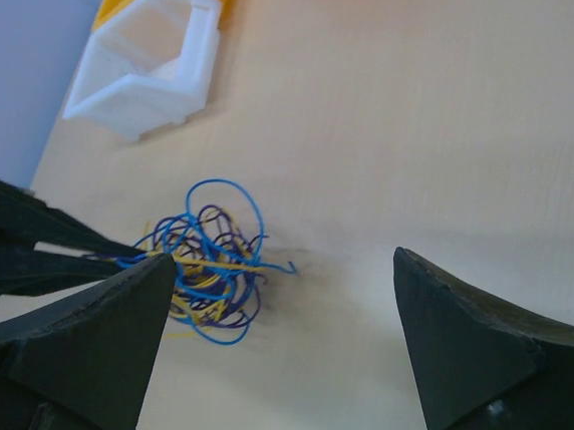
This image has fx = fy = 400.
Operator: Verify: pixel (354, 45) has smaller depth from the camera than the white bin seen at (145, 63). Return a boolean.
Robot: True
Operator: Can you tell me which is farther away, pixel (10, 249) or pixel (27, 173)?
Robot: Pixel (27, 173).
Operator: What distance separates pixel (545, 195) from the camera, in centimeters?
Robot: 18.9 cm.
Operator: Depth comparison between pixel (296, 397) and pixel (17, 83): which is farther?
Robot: Pixel (17, 83).
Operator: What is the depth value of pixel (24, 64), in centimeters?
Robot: 74.6 cm.
